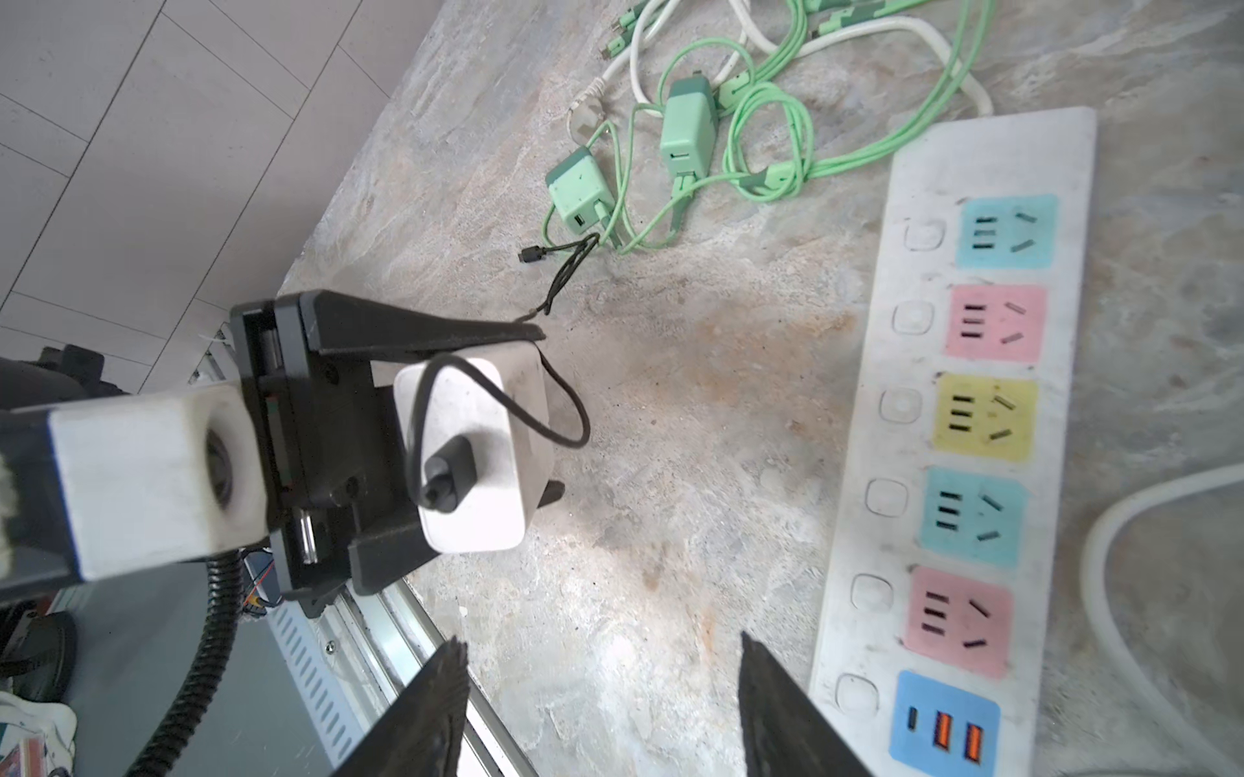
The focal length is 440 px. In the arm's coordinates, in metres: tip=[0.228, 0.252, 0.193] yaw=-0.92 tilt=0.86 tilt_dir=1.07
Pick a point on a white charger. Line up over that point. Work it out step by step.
White charger: pixel (497, 508)
Going straight down, the gripper lands at: (729, 601)
Error right in the picture ≈ -0.036 m
Error up in the picture ≈ 0.035 m
Picture right, in the arm's axes = (cos(yaw), sin(yaw)) = (cos(-0.92), sin(-0.92)) = (0.606, -0.796)
Picture up, in the arm's axes = (-sin(yaw), cos(yaw)) = (0.796, 0.606)
Move = error right × picture right + error up × picture up = -0.036 × (0.606, -0.796) + 0.035 × (0.796, 0.606) = (0.006, 0.050) m
New position = tip + move = (0.228, 0.252) + (0.006, 0.050) = (0.234, 0.302) m
Length of the move = √(0.006² + 0.050²) = 0.050 m
Lined up already (within 0.02 m)? 0.050 ≥ 0.02, so no
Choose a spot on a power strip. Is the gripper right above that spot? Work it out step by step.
Power strip: pixel (997, 416)
Going straight down, the gripper lands at: (729, 601)
Error right in the picture ≈ 0.129 m
Error up in the picture ≈ 0.077 m
Picture right, in the arm's axes = (cos(yaw), sin(yaw)) = (cos(-0.92), sin(-0.92)) = (0.606, -0.796)
Picture up, in the arm's axes = (-sin(yaw), cos(yaw)) = (0.796, 0.606)
Move = error right × picture right + error up × picture up = 0.129 × (0.606, -0.796) + 0.077 × (0.796, 0.606) = (0.139, -0.056) m
New position = tip + move = (0.228, 0.252) + (0.139, -0.056) = (0.367, 0.196) m
Length of the move = √(0.139² + (-0.056)²) = 0.150 m
Lined up (within 0.02 m)? 0.150 ≥ 0.02, so no
